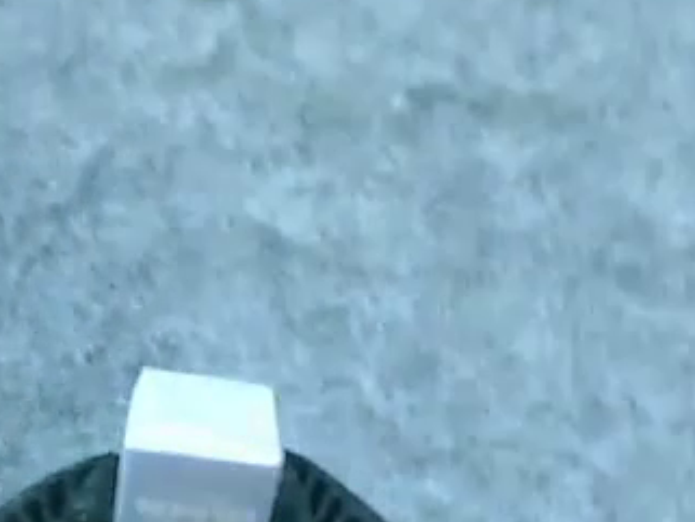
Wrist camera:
* **depth to the spot at <522, 222>:** 19.9 cm
* **distance camera to the spot at <187, 148>:** 21.1 cm
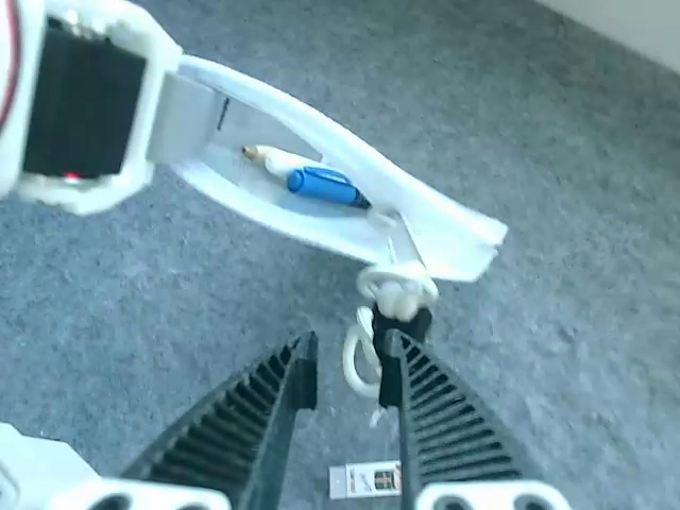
* **depth to the spot at <422, 112>:** 38.1 cm
* **distance camera to the spot at <198, 245>:** 33.3 cm
